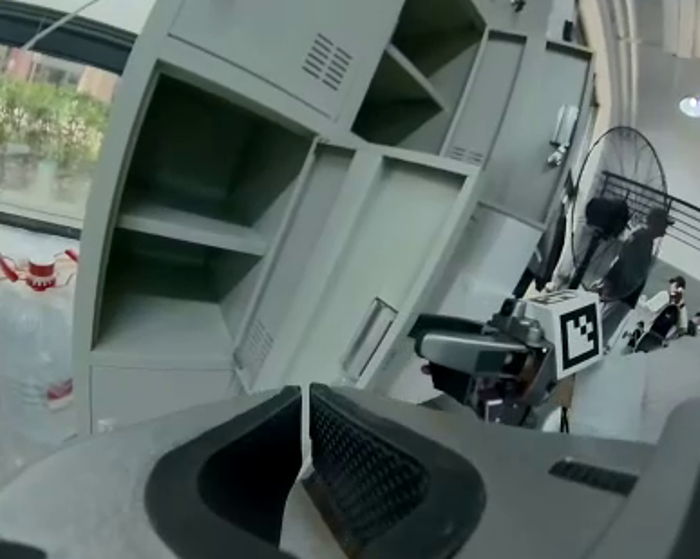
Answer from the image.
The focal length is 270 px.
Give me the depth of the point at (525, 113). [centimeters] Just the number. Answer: 47.4
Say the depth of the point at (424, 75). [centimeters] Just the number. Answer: 61.6
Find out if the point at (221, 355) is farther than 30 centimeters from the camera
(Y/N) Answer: Y.
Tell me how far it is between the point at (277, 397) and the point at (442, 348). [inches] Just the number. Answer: 7.0
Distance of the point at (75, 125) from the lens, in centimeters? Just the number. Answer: 53.4
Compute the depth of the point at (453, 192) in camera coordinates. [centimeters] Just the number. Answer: 24.5
